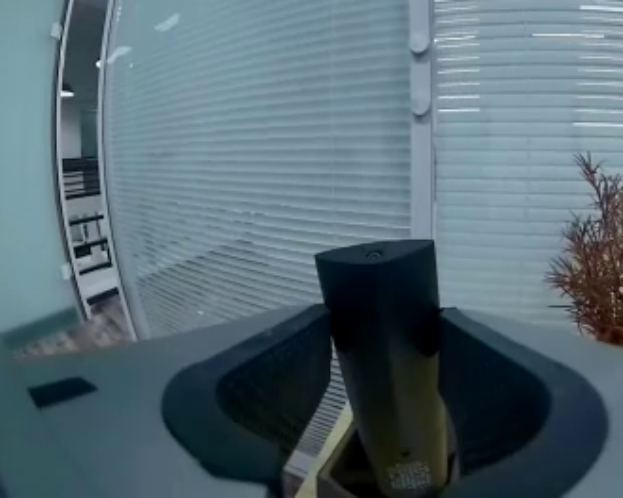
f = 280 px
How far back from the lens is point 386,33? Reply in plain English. It's roughly 360 millimeters from the lens.
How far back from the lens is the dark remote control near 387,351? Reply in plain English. It's roughly 104 millimeters from the lens.
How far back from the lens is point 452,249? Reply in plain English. It's roughly 420 millimeters from the lens.
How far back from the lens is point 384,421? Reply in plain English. It's roughly 119 millimeters from the lens.
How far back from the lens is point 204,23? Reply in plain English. It's roughly 554 millimeters from the lens.
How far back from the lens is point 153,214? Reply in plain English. It's roughly 857 millimeters from the lens.
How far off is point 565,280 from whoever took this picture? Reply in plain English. Its depth is about 251 millimeters.
